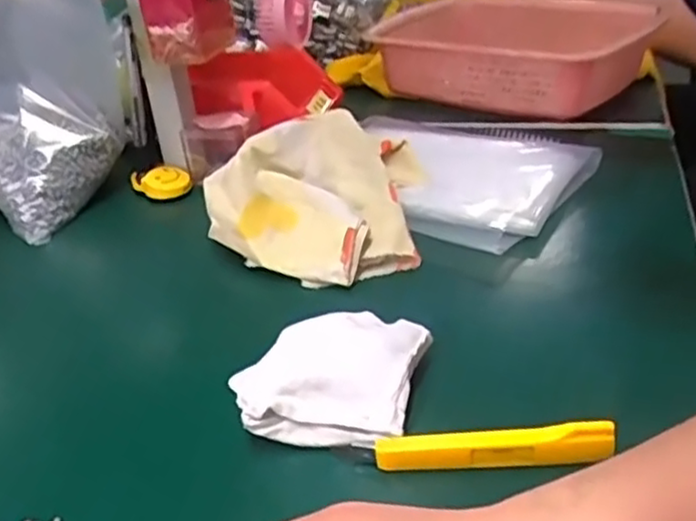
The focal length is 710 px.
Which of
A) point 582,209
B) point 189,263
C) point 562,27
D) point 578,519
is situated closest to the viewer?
point 578,519

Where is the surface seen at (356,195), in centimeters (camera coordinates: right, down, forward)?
(0.7, -4.9, 53.7)

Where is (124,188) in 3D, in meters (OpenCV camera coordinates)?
(-0.208, -0.067, 0.658)

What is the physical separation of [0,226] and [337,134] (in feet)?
1.072

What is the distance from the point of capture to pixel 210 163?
2.323ft

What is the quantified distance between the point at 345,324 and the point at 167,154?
1.110ft

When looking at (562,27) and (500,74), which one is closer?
(500,74)

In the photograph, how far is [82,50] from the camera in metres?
0.587

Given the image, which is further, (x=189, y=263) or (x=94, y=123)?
(x=189, y=263)

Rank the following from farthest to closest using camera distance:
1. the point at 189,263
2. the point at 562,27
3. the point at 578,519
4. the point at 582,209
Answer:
1. the point at 562,27
2. the point at 189,263
3. the point at 582,209
4. the point at 578,519

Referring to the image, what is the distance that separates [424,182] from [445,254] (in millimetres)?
84

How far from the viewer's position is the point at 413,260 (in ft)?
1.662

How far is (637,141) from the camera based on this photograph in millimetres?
679

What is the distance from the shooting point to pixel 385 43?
79.8 centimetres

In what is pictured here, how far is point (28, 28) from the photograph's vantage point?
57.3 cm

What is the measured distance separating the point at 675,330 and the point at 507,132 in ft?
0.917

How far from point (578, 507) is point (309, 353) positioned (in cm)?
18.6

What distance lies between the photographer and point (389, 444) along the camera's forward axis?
1.160ft

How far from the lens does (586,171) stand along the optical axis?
60.9 cm

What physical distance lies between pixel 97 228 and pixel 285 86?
0.253m

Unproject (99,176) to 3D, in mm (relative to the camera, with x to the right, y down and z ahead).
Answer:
(-221, -75, 633)

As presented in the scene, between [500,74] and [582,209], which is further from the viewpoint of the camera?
[500,74]

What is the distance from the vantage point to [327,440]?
367 mm
